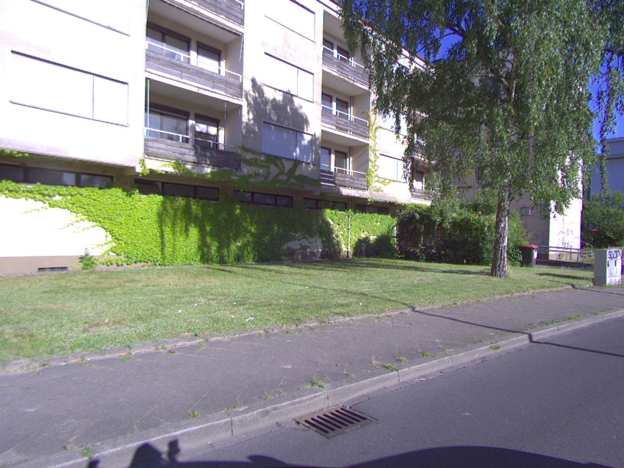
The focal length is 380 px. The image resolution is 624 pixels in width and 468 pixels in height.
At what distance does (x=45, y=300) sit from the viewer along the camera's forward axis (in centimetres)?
678

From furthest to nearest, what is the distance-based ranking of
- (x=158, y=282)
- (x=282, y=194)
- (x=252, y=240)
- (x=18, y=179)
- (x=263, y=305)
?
(x=282, y=194) → (x=252, y=240) → (x=18, y=179) → (x=158, y=282) → (x=263, y=305)

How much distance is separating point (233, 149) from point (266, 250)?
478 cm

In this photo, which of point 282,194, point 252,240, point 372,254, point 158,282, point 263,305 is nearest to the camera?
point 263,305

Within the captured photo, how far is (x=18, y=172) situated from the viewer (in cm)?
1157

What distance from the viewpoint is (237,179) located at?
15265mm

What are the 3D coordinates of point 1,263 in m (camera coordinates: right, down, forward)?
(-9.04, 0.84, 11.10)

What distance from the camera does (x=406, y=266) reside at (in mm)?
15194

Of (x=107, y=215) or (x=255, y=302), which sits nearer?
(x=255, y=302)

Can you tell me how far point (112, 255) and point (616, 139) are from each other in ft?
207

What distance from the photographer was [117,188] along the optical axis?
13250mm

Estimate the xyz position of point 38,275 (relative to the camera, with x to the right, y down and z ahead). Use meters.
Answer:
(-7.13, 1.04, 9.94)

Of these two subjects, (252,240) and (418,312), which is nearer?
(418,312)

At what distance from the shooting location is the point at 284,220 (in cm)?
1869

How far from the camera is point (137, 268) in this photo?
1246 centimetres

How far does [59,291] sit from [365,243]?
17.9 meters

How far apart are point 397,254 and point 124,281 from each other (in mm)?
14497

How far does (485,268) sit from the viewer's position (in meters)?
14.3

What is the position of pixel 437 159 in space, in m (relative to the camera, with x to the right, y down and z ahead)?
(3.53, -2.01, 10.81)

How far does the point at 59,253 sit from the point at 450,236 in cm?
1617

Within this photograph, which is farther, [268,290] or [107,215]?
[107,215]

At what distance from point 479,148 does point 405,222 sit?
10.1 metres

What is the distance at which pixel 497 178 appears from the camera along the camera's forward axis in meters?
11.0
